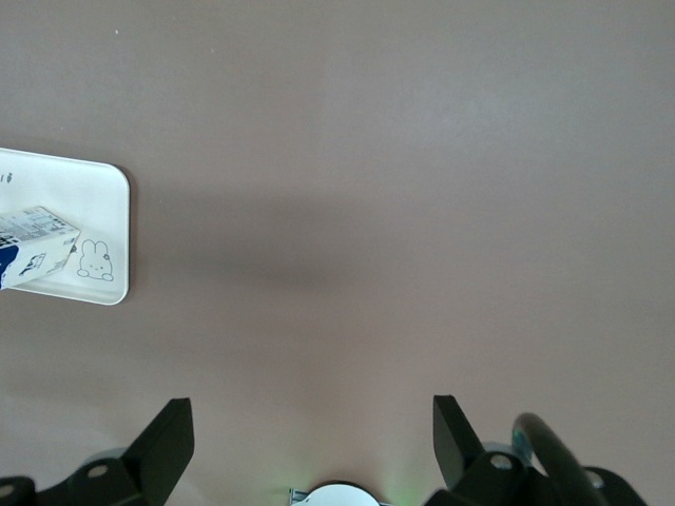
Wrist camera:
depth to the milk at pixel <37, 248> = 21.4in
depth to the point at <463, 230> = 22.3in
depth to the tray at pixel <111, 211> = 23.8in
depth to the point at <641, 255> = 21.7in
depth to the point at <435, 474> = 26.2in
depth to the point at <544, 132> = 20.7in
